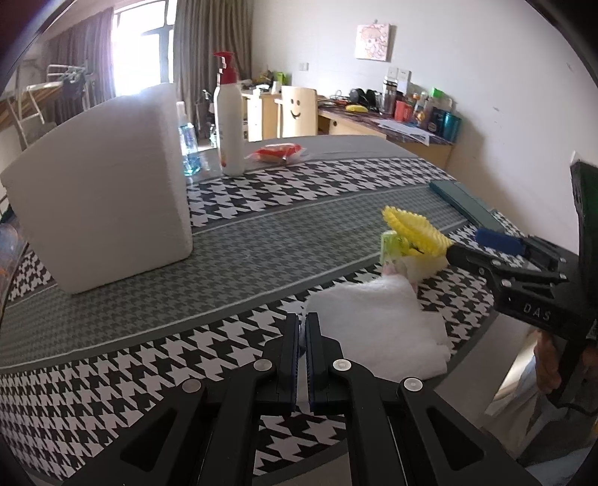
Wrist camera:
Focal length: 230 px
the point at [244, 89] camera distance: 81.0 inches
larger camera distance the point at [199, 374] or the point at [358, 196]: The point at [358, 196]
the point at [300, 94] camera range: 36.7 inches
